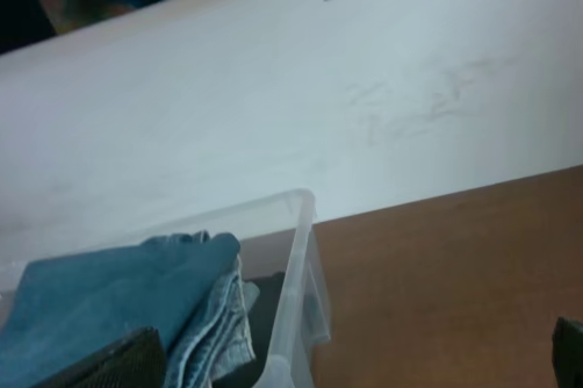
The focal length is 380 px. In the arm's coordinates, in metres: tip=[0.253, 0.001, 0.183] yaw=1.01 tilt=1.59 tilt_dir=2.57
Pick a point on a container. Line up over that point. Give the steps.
Container: at (270, 222)
Going straight down, the gripper lands: below the picture
Offset right in the picture ≈ -0.104 m
Offset up in the picture ≈ 0.302 m
Picture right, in the arm's axes = (cos(yaw), sin(yaw)) = (cos(1.01), sin(1.01)) = (0.532, 0.847)
Picture up, in the arm's axes = (-sin(yaw), cos(yaw)) = (-0.847, 0.532)
Move = offset right × picture right + offset up × picture up = -0.104 × (0.532, 0.847) + 0.302 × (-0.847, 0.532) = (-0.311, 0.073) m
New position = tip + move = (0.253, 0.001) + (-0.311, 0.073) = (-0.058, 0.074) m
Length of the move = √((-0.311)² + 0.073²) = 0.319 m
Lined up already (within 0.02 m)? 0.319 ≥ 0.02, so no
